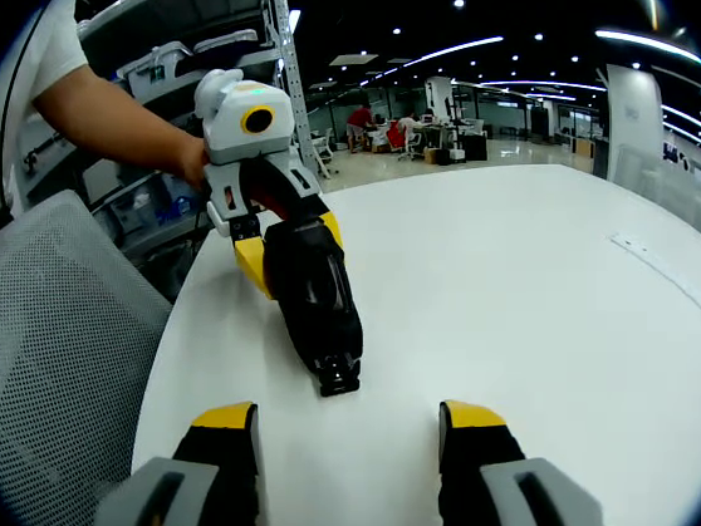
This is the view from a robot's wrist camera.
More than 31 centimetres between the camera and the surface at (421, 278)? No.
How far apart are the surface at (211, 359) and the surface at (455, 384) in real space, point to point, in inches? Approximately 7 inches.
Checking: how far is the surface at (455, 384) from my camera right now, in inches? Approximately 5 inches.
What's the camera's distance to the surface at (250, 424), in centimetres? Approximately 8 centimetres.
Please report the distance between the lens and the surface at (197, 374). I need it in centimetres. Approximately 17 centimetres.
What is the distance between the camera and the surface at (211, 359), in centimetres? Approximately 18 centimetres.
